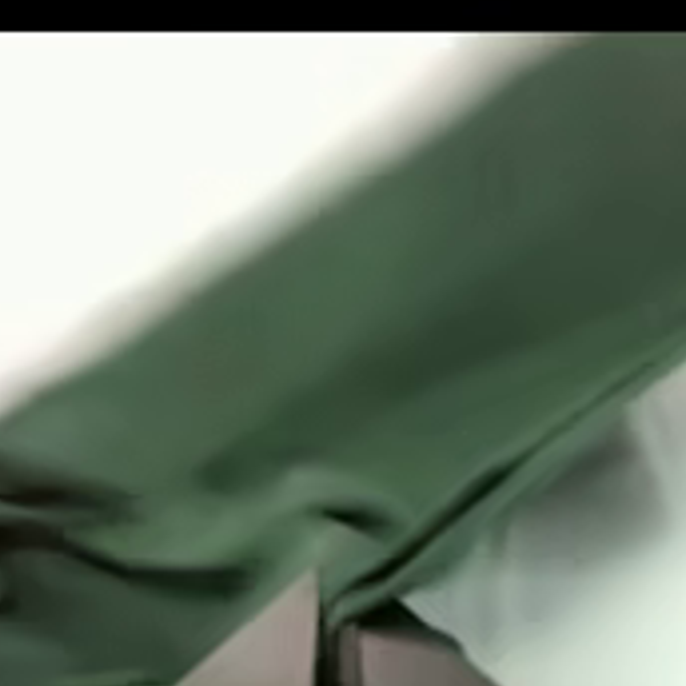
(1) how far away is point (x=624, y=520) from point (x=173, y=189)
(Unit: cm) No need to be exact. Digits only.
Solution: 21
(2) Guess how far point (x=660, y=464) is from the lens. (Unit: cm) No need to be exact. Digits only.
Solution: 27
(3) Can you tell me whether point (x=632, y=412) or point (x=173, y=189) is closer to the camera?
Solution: point (x=632, y=412)
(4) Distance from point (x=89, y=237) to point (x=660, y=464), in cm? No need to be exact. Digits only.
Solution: 25
